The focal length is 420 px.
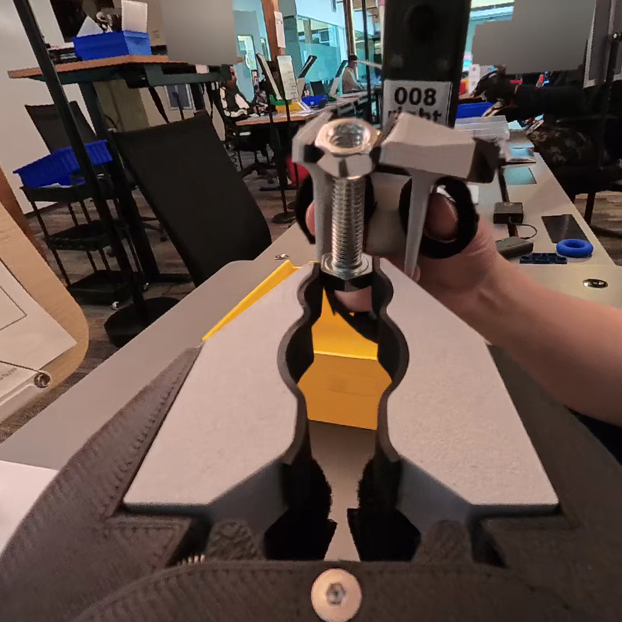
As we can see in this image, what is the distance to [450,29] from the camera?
21.2cm

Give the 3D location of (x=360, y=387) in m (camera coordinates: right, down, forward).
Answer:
(0.049, 0.072, 0.403)

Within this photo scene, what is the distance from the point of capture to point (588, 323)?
1.052 ft

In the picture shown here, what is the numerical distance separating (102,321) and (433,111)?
8.129 ft

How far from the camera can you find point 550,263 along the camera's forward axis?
0.765 meters

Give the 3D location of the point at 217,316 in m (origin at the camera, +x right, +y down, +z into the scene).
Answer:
(-0.151, 0.006, 0.714)

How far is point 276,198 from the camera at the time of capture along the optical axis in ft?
14.319

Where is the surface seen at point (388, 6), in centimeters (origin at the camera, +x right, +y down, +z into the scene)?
(4.1, -16.2, 21.7)

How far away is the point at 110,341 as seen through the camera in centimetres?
218.2

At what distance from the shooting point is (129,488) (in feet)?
0.230

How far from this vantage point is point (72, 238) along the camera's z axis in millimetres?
2394

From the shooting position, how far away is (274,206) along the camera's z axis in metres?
4.116

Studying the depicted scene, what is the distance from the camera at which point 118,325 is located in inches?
84.97
